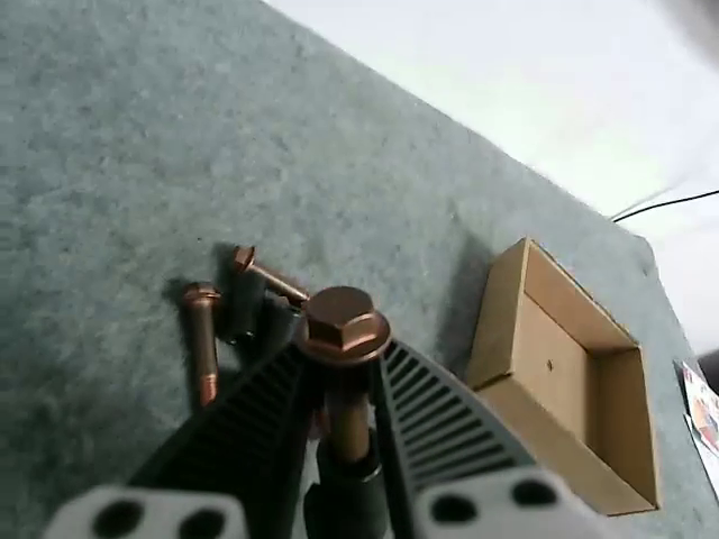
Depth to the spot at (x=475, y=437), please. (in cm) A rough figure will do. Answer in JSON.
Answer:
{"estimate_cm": 9}
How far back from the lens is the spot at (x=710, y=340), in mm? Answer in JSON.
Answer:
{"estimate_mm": 1205}
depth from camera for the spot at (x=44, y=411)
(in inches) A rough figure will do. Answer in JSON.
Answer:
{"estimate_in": 7}
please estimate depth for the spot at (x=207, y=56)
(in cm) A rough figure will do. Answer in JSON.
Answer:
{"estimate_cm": 35}
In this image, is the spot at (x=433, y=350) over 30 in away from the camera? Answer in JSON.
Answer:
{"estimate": false}
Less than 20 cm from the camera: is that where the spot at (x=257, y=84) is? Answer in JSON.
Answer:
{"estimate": false}
